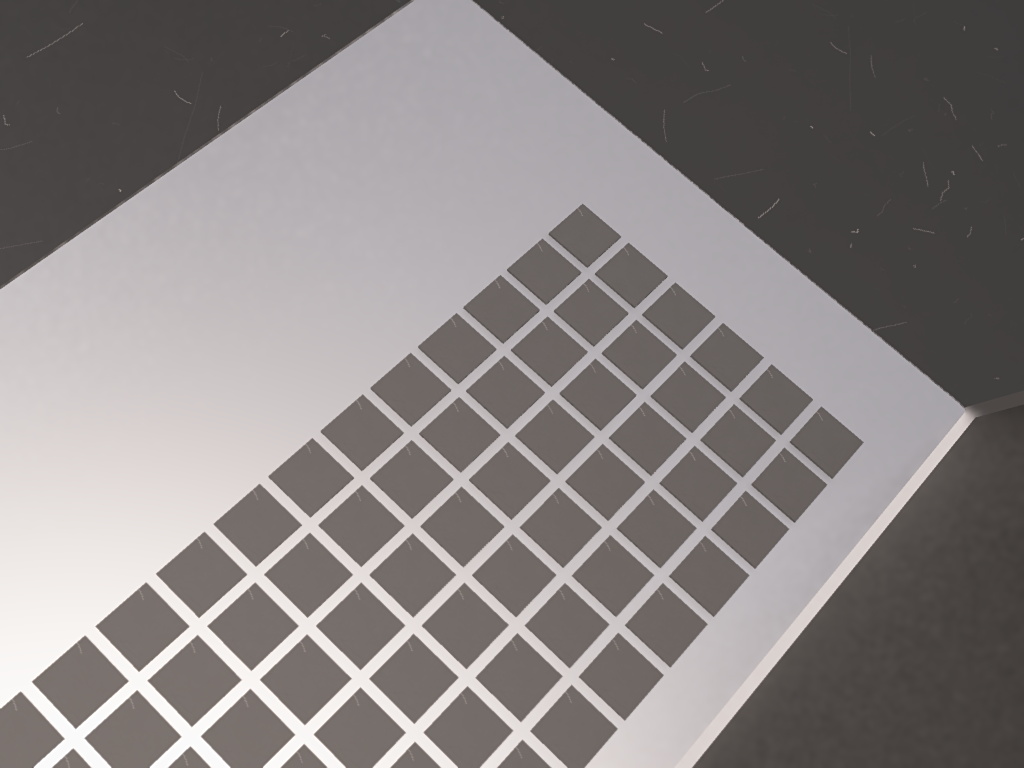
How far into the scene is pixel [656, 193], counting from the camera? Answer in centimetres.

39.0 cm or so.

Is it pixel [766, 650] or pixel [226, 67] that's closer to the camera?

Pixel [766, 650] is nearer.

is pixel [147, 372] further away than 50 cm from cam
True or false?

False.

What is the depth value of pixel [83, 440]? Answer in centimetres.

I'd say 32.5 cm.

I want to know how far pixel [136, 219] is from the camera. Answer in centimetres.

Looks like 35.7 cm.

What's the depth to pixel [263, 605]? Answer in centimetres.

Its depth is about 31.3 cm.

